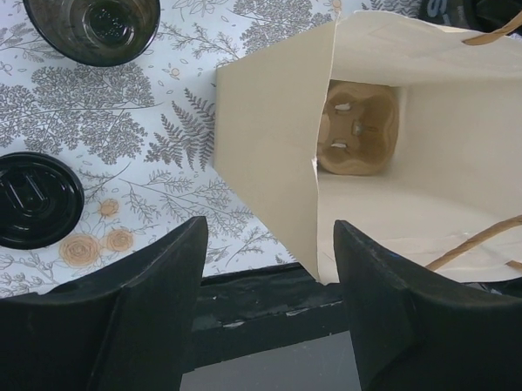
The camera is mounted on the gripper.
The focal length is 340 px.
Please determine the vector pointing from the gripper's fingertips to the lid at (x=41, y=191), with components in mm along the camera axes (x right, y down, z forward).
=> (-218, -12, 173)
